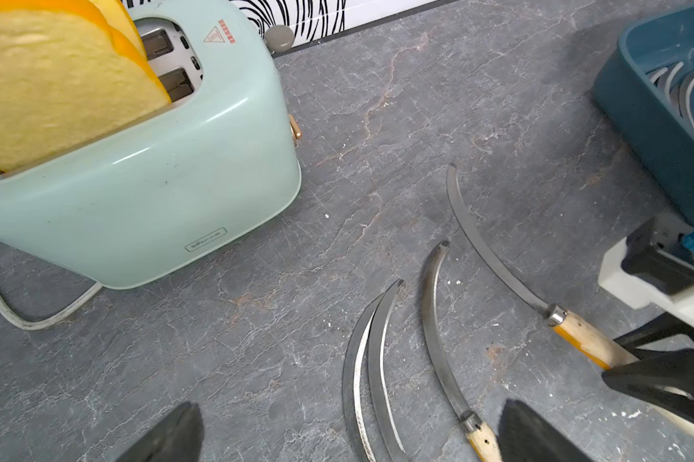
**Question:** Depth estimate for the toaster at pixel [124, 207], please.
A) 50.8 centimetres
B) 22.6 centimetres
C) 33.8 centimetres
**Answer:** B

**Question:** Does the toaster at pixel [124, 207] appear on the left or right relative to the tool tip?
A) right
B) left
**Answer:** B

